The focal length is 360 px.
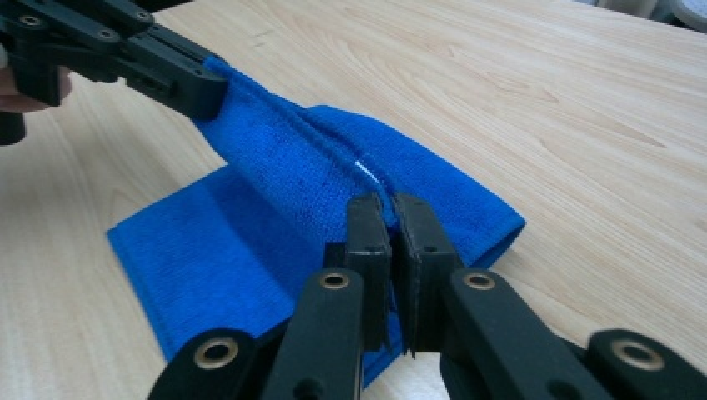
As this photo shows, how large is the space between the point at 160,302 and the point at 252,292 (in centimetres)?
4.4

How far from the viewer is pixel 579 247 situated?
0.185 metres

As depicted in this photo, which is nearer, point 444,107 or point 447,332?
point 447,332

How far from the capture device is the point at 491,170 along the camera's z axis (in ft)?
0.735

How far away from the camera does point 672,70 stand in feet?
0.947

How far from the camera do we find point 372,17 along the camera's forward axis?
0.384 meters

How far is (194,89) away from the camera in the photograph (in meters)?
0.153

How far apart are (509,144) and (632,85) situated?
130mm

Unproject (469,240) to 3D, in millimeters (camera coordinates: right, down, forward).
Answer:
(51, 17, 156)

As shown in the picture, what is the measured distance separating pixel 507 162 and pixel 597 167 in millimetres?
54

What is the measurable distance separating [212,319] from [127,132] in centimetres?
18.4

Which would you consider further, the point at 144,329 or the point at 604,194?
the point at 604,194

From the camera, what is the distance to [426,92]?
11.23 inches

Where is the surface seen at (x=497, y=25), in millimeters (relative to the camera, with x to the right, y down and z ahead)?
(145, -174, 357)

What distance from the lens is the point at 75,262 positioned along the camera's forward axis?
0.640 feet

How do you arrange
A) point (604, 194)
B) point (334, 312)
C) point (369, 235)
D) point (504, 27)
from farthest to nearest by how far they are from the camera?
point (504, 27)
point (604, 194)
point (369, 235)
point (334, 312)

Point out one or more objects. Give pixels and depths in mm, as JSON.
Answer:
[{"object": "blue cloth", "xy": [275, 192], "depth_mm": 138}]

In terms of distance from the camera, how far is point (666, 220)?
193mm
